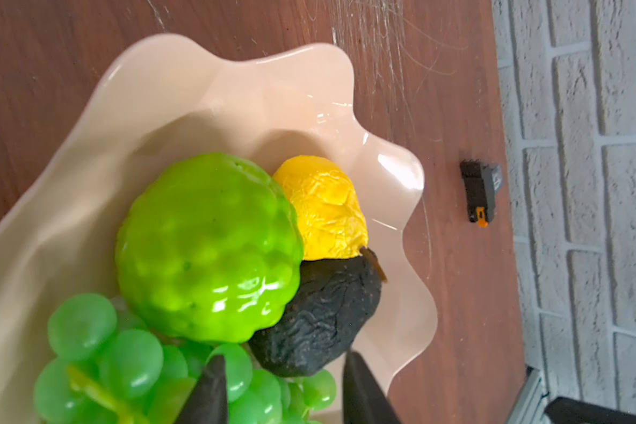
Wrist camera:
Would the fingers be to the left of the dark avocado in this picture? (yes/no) Yes
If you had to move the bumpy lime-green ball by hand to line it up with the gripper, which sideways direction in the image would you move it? right
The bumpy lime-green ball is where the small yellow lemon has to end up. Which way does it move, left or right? left
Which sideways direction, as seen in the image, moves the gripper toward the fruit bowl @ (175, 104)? left
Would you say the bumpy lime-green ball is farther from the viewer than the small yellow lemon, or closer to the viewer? closer
